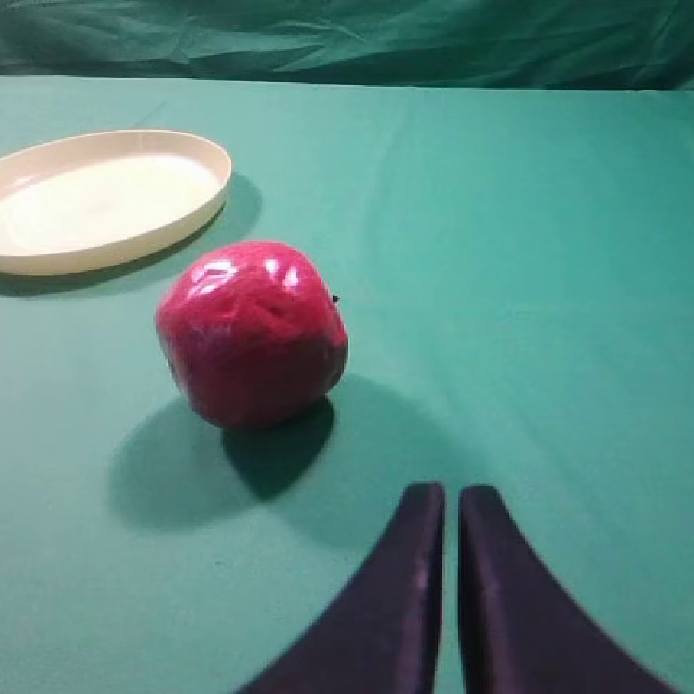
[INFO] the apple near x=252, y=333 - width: 7.1cm
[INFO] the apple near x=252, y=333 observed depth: 27.5cm
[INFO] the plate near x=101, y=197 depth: 50.7cm
